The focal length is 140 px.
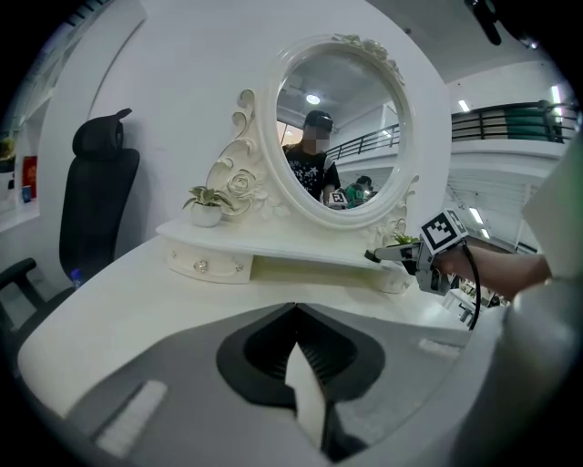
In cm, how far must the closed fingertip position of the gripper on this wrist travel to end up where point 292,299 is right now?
17.0

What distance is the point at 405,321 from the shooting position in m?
0.247

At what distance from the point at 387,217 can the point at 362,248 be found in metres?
0.139

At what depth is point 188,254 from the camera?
0.688 ft

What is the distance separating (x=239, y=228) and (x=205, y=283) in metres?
0.136

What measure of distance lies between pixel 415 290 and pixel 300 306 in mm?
620

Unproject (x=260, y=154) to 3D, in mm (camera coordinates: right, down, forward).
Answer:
(-71, -183, 285)

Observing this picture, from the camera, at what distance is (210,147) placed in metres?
0.310

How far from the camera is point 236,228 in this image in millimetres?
295

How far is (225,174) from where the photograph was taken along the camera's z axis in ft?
0.936

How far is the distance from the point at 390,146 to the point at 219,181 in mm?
4753

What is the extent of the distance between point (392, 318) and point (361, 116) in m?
6.226

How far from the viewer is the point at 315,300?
27.4 centimetres

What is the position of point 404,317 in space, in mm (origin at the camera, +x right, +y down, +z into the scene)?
(286, 212, 260)

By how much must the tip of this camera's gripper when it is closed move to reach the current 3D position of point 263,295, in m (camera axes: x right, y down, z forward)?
(-0.063, 0.064, 0.141)

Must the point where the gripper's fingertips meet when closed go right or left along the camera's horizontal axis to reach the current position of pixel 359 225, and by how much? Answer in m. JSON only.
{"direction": "right", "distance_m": 0.193}

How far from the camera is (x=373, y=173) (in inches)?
137.94

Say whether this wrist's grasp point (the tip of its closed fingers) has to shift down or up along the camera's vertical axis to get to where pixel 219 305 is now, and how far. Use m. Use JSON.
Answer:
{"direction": "down", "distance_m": 0.061}

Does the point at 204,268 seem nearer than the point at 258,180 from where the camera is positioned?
Yes

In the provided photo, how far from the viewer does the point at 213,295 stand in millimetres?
207

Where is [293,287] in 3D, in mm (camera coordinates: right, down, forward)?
(3, 121, 299)

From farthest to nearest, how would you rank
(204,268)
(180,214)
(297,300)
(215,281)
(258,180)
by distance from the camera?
(180,214) → (258,180) → (297,300) → (215,281) → (204,268)

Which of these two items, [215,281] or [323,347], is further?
[215,281]

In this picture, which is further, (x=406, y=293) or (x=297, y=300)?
(x=406, y=293)

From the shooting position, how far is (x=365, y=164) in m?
3.750

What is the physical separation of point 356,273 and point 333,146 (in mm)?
6251

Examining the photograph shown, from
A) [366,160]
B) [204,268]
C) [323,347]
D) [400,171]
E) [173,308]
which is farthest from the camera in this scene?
[366,160]
